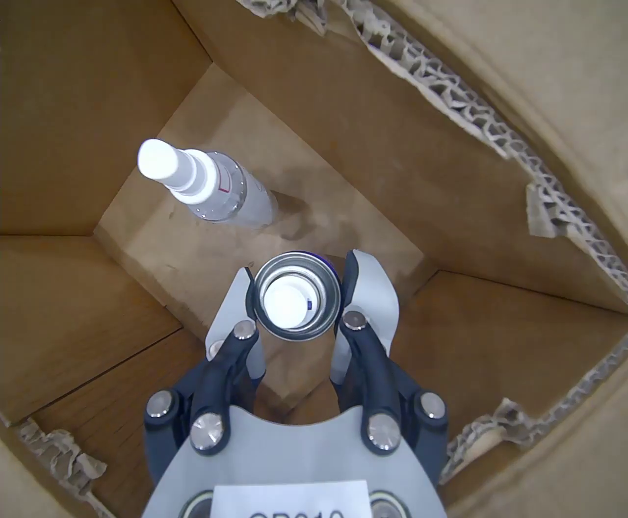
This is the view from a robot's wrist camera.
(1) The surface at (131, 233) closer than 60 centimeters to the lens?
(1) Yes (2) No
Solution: (1)
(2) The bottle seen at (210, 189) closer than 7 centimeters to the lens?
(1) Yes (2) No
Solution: (2)
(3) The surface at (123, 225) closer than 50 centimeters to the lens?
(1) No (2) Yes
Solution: (2)
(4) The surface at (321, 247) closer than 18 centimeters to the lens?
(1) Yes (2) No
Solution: (2)
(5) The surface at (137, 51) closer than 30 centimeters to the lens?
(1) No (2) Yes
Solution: (2)
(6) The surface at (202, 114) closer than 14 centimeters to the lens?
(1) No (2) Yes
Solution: (1)
